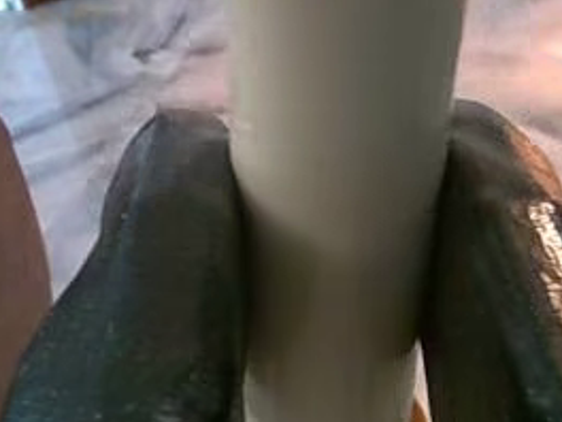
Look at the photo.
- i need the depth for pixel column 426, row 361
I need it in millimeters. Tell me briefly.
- 90 mm.
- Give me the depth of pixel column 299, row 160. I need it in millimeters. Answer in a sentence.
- That's 75 mm.
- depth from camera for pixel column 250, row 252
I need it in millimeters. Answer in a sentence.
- I'd say 83 mm.
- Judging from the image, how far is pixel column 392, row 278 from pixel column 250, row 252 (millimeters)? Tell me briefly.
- Estimated: 14 mm.
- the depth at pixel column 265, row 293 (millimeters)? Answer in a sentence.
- The camera is 85 mm from pixel column 265, row 293.
